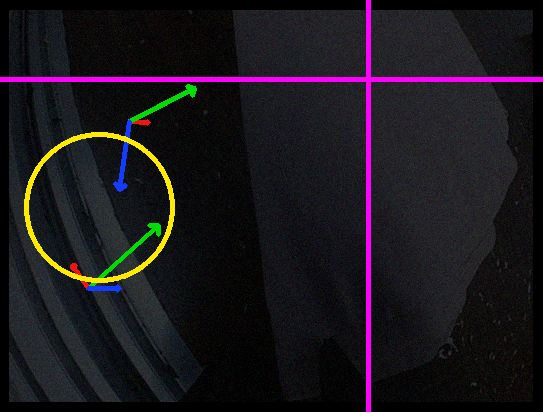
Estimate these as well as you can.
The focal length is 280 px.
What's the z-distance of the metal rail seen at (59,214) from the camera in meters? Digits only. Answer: 0.107
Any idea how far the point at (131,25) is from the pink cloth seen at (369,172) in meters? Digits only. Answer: 0.137
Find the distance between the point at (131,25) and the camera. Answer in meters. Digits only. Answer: 0.107
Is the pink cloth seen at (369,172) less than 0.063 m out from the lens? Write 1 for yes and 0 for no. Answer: 0
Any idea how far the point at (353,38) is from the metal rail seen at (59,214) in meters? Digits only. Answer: 0.175
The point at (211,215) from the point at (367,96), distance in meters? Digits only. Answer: 0.090
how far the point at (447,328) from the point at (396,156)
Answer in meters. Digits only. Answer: 0.091
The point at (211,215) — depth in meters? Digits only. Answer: 0.102
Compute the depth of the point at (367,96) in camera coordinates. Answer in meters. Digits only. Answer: 0.121
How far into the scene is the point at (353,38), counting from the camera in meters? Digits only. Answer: 0.126
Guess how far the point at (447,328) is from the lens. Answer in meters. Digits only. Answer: 0.112
